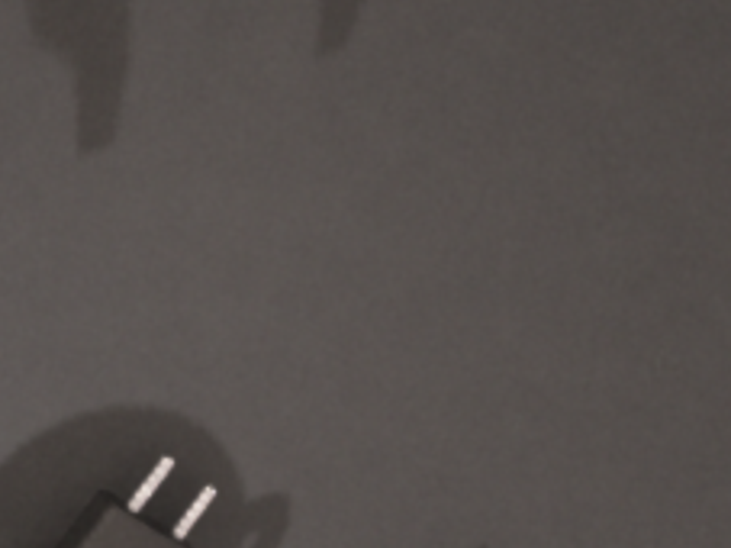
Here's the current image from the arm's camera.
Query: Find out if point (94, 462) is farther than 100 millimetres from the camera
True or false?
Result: True
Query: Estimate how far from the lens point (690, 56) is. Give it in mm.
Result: 314
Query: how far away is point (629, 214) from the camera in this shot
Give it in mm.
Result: 312
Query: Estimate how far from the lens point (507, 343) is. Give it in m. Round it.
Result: 0.28
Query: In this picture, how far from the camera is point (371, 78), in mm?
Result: 216
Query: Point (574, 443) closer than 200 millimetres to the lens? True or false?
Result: False
